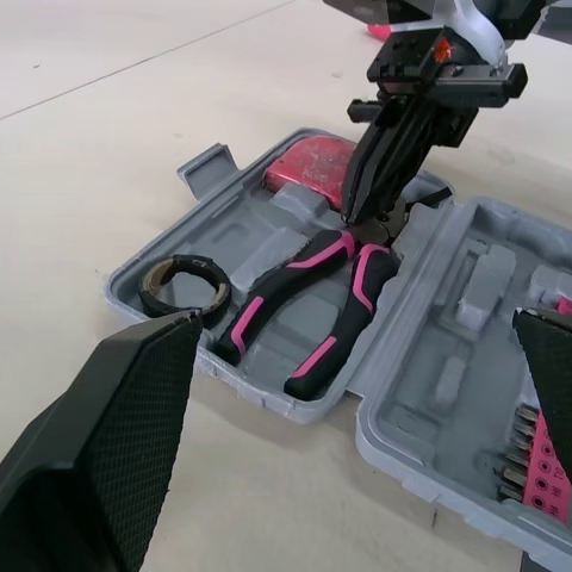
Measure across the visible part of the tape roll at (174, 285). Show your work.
True span ≈ 4.3 cm
Edges: (140, 279), (229, 296)
Span in pixels = √((229 - 140)² + (296 - 279)²) = 91 px
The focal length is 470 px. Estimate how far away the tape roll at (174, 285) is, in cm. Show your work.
Depth = focal length · true span / span in pixels = 470 · 4.3 / 91 = 22.2 cm
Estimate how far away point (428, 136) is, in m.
0.247
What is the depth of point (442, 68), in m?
0.226
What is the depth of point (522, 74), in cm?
20.9
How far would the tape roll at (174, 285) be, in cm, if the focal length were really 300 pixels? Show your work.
Depth = focal length · true span / span in pixels = 300 · 4.3 / 91 = 14.2 cm
